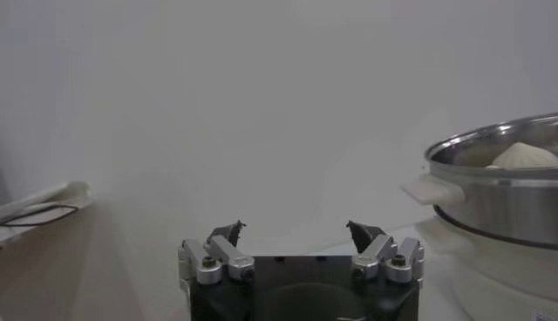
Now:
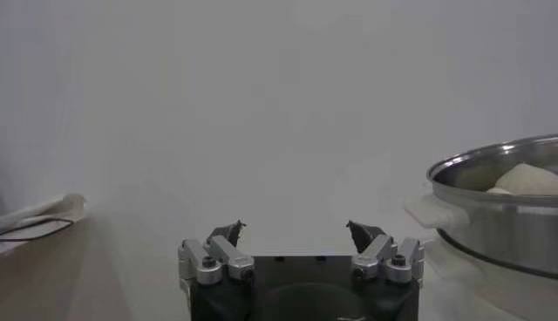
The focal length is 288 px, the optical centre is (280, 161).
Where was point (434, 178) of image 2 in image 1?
[432, 158]
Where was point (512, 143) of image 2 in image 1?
[508, 123]
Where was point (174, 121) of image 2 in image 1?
[174, 107]
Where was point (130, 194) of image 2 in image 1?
[132, 180]
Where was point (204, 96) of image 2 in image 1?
[203, 81]
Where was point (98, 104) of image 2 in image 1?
[98, 91]
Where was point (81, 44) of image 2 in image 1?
[78, 30]
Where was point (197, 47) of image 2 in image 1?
[195, 32]
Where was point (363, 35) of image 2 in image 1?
[361, 17]
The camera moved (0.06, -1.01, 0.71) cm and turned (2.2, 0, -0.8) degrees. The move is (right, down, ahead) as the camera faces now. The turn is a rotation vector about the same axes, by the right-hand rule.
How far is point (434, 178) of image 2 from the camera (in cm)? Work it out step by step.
Match in image 1: (432, 158)
Lens distortion: small
Without the rotation = (432, 158) rotated by (-2.2, 0, 0.8) degrees = (432, 171)
Parallax in y = 171 − 178 = -7 px, too small to triangulate
Estimated depth ≈ 38.7 cm
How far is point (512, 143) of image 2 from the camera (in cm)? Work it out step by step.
Match in image 1: (508, 123)
Lens distortion: small
Without the rotation = (508, 123) rotated by (-2.2, 0, 0.8) degrees = (507, 137)
Parallax in y = 137 − 143 = -6 px, too small to triangulate
Estimated depth ≈ 43.4 cm
